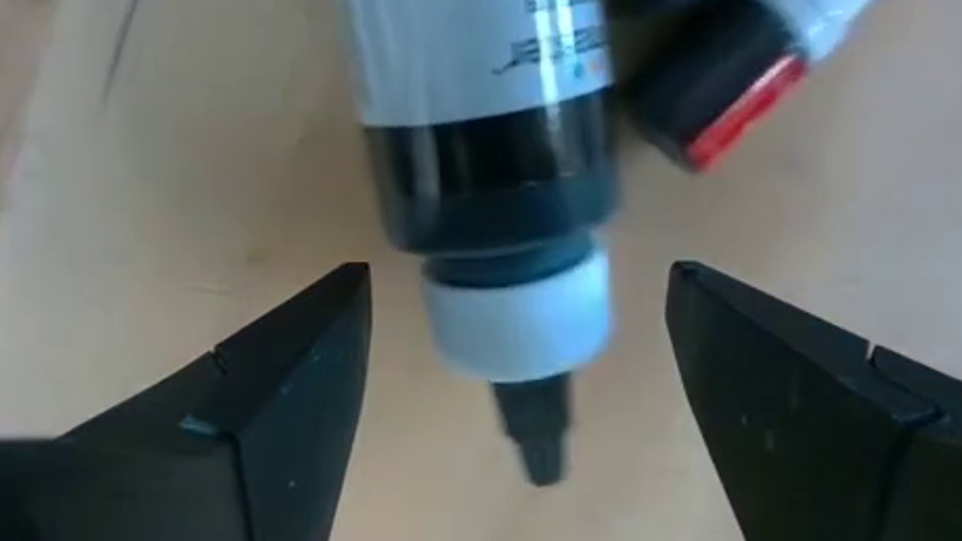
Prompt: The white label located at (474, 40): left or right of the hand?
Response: Hmm, left.

